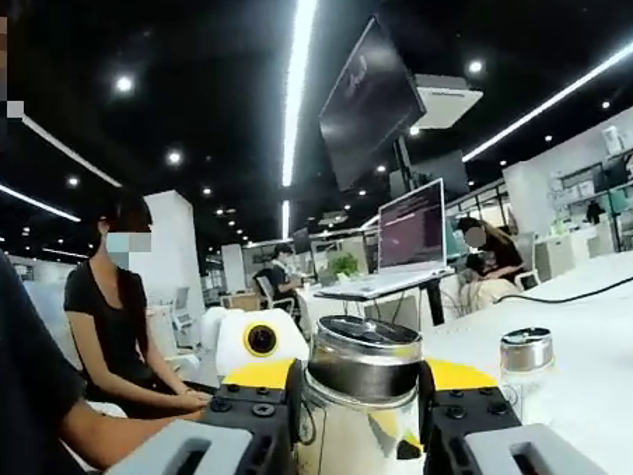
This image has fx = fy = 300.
Point to a bottle, then give the depth in inches. If something is missing from the image, reply N/A.
(x=352, y=446), 3 inches
Of point (x=516, y=320) and the steel lid at pixel (x=366, y=359), is the latter farther from the camera? If something is missing from the image, reply N/A.
No.
Estimate depth: point (x=192, y=51). (in inches) Round it.
85
Is a small steel-capped shaker visible?
Yes.
